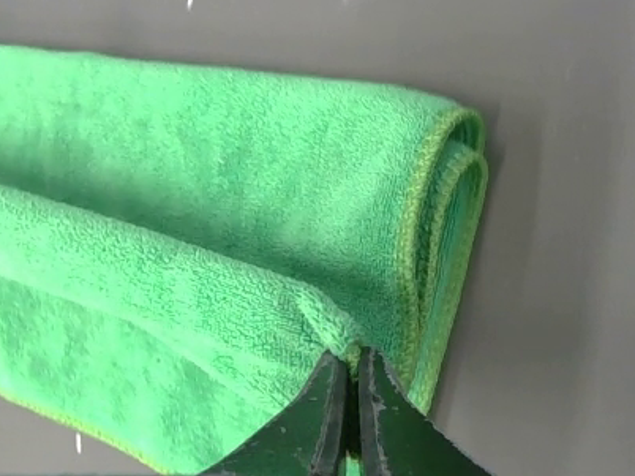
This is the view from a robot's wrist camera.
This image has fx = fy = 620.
What's the depth of the green towel near 152,196 in this frame? -> 232 mm
How do the spot at 293,348 and the spot at 400,27 compare, which is closer to the camera? -> The spot at 293,348
What's the camera depth reading for the spot at 330,361? -> 131 mm
Depth estimate for the spot at 288,90, please. -> 206 mm
How far back from the lens is the spot at 441,318? -> 178 mm
What distance separates the spot at 474,426 from the camera? -> 184 mm
